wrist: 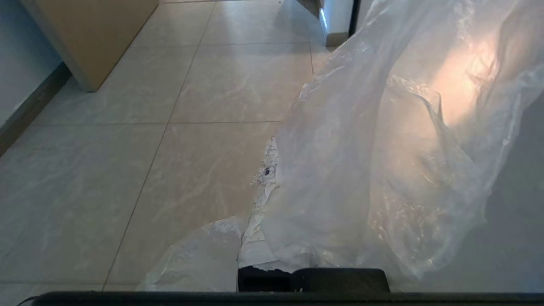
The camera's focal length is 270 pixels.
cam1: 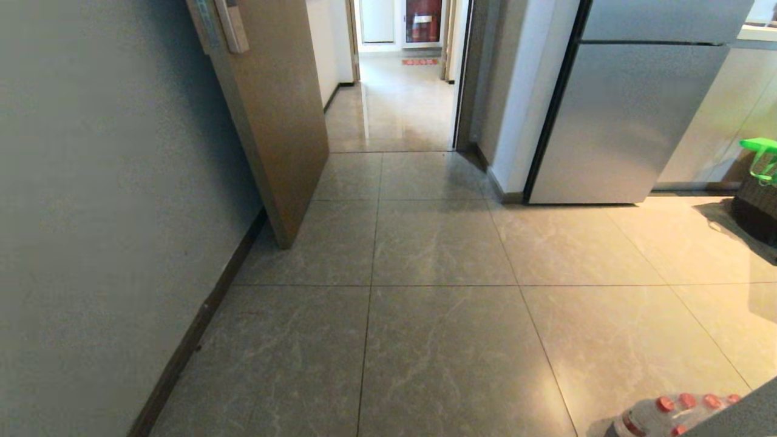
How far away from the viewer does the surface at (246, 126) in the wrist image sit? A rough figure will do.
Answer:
Roughly 1087 millimetres.
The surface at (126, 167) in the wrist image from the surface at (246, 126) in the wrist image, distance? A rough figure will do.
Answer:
Roughly 459 millimetres.
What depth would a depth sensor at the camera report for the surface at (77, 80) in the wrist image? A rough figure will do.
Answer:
Roughly 1226 millimetres.
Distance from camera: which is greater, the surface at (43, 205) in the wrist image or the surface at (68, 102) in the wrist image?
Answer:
The surface at (68, 102) in the wrist image.
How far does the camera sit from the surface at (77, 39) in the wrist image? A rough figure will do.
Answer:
Roughly 1161 millimetres.
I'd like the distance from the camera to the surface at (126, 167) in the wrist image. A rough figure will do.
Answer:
Roughly 979 millimetres.
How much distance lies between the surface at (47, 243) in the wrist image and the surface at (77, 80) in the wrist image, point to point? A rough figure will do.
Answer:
Roughly 757 millimetres.
